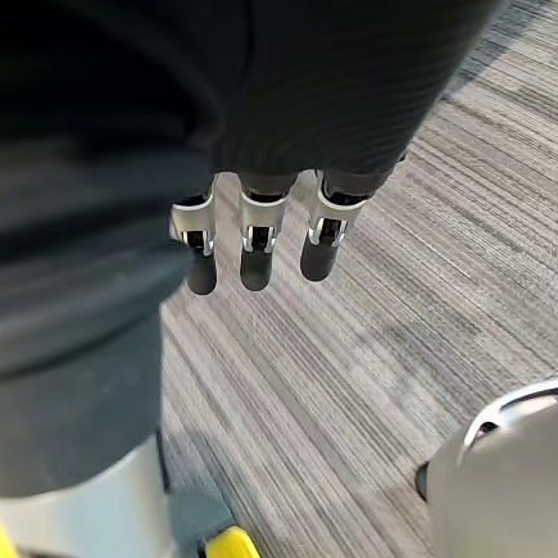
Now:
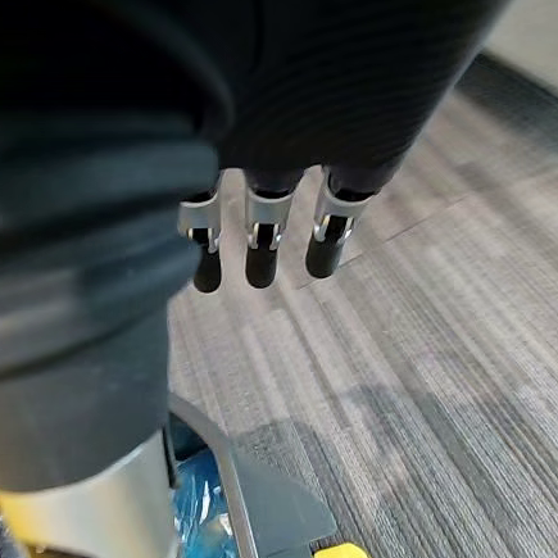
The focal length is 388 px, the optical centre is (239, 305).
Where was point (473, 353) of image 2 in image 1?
[325, 344]
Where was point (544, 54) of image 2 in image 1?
hidden
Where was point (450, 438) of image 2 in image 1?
[313, 419]
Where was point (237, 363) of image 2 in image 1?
hidden
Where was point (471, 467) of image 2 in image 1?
[330, 441]
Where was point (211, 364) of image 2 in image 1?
hidden
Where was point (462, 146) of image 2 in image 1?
hidden
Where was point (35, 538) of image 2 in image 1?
on the gripper
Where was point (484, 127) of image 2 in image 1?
hidden
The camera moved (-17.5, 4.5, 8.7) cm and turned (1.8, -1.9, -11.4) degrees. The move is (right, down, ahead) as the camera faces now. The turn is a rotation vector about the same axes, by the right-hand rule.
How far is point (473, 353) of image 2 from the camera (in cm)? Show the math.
Match in image 1: (325, 344)
Lens distortion: small
With the camera's turn undone = (325, 344) rotated by (-1.8, 1.9, 11.4) degrees = (328, 374)
Disparity in x = 328 - 473 = -145 px
Pixels from centre = 328 - 239 = 89 px
Depth = (focal length * move right - pixels from centre * move ahead) / disparity = (388 * (-17.5) - 89 * 8.7) / (-145) = (-6790 - 774.3) / (-145) = -7564.3 / (-145) = 52.2 cm
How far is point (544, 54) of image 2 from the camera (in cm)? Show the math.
Match in image 1: hidden, so can't triangulate
Depth by eye: about 50.2 cm
